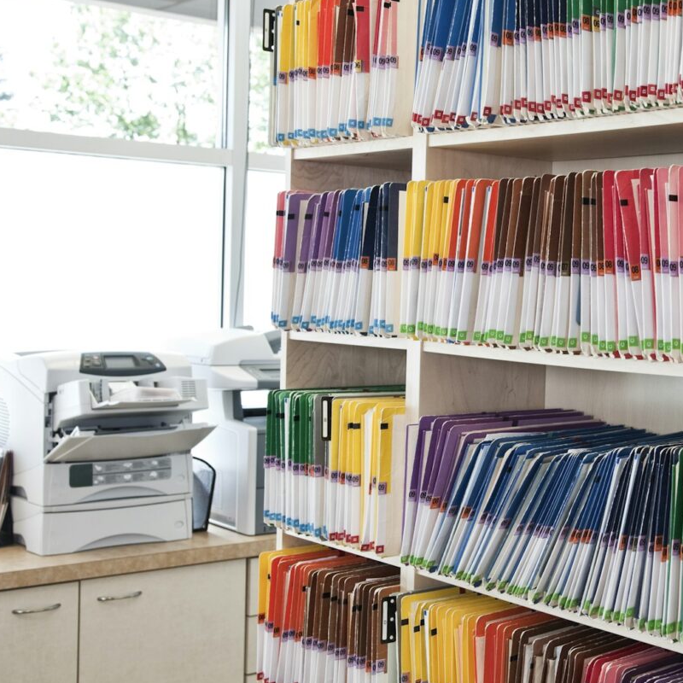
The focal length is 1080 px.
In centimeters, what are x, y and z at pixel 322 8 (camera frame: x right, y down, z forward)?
(-4, -68, 221)

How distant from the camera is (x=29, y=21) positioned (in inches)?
141

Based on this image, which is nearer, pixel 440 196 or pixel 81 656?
pixel 440 196

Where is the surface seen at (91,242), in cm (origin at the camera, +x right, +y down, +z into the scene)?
(-89, -35, 380)

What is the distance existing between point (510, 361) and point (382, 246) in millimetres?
355

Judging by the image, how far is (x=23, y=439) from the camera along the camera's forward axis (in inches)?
122

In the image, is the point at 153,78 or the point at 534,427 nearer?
the point at 534,427

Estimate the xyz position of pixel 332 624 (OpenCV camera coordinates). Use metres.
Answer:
(-0.02, 0.58, 2.21)

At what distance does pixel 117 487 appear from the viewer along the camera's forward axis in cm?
315

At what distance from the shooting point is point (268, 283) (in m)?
4.22

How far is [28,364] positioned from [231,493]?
2.59 ft

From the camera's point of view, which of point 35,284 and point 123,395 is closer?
point 123,395

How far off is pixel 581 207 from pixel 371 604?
35.2 inches

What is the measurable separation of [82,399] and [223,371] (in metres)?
0.56

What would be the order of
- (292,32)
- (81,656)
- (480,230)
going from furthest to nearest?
(81,656) > (292,32) > (480,230)

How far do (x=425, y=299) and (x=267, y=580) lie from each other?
762 mm

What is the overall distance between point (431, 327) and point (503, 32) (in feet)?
1.76

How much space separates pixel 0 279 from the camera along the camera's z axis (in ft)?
11.8

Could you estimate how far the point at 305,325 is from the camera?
2.29m

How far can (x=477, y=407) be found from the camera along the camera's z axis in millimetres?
2176

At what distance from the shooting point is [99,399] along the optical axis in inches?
118

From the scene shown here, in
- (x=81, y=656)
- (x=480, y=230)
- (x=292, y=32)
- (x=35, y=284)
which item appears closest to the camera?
(x=480, y=230)

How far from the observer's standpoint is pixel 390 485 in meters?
2.10
